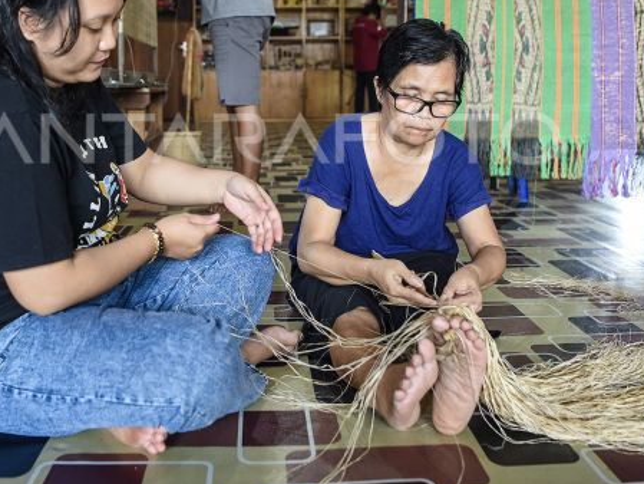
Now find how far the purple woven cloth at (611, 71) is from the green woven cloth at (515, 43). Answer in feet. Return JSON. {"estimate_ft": 1.1}
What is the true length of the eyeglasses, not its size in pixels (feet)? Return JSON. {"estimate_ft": 0.5}
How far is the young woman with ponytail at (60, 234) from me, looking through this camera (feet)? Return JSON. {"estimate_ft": 5.4}
